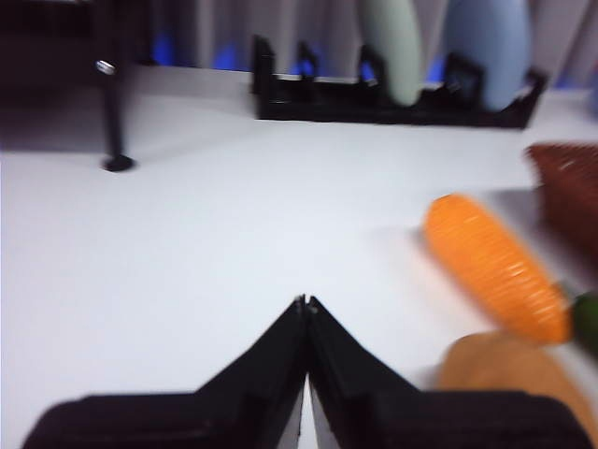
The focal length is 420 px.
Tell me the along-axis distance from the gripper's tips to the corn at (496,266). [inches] 5.6 inches.
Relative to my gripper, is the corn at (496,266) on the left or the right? Right.
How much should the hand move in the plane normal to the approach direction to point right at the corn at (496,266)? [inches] Right: 5.0 inches, then down: 2.1 inches.
